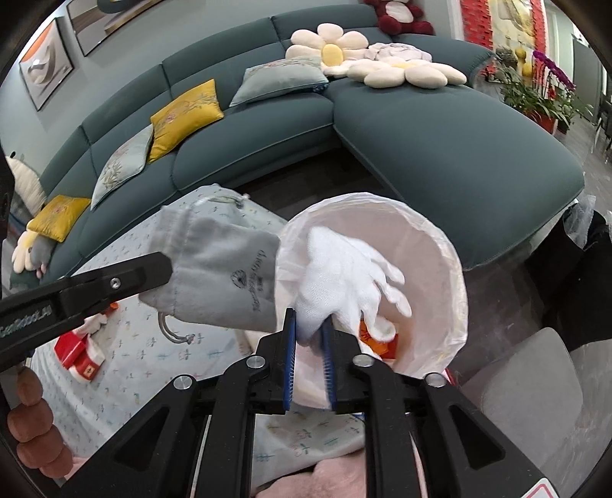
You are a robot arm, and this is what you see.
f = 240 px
Order the spot at (438, 239) and the spot at (340, 113) by distance to the camera: which is closest?
the spot at (438, 239)
Order the spot at (266, 278) and the spot at (335, 166) by distance to the camera: which is closest?
the spot at (266, 278)
Order the spot at (253, 235) and the spot at (166, 233) by distance to the camera: which is closest?
the spot at (166, 233)
How far from the camera would you say the spot at (266, 112) is?
81.1 cm
What distance separates the spot at (266, 112) from the spot at (166, 233)?
89.0 cm
